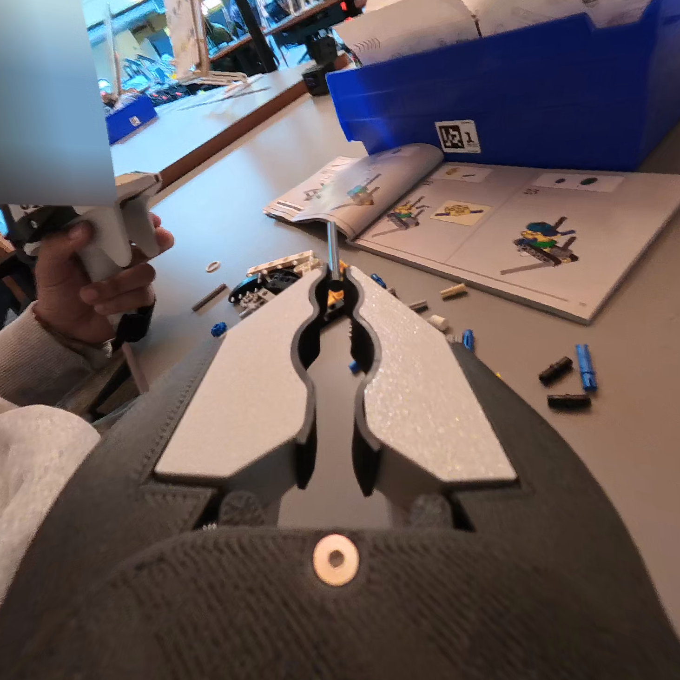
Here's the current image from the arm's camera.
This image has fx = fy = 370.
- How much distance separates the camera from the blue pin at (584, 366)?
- It's roughly 169 mm from the lens.
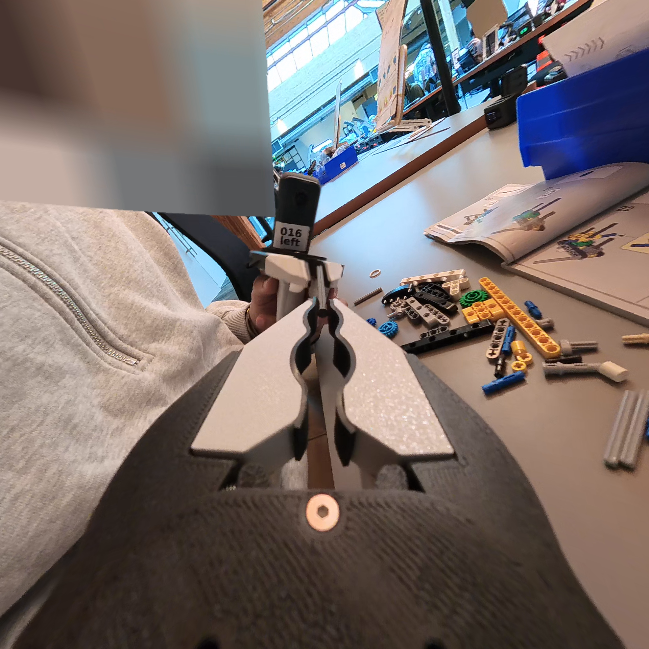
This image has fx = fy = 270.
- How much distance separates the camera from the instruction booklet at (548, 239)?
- It's roughly 234 mm from the lens.
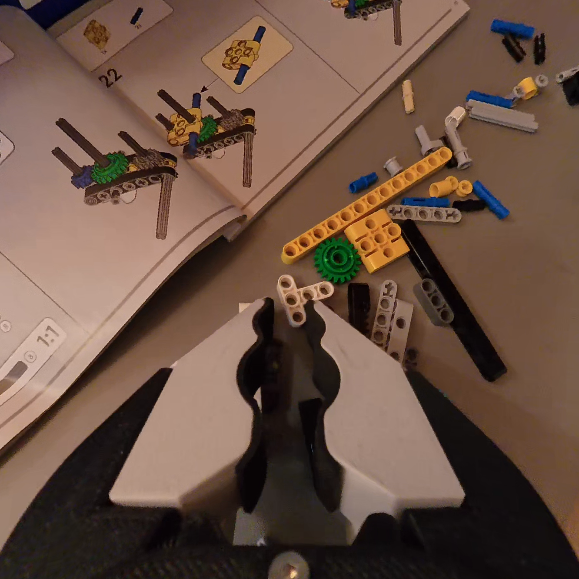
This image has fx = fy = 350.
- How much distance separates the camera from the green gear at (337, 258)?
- It's roughly 167 mm from the lens.
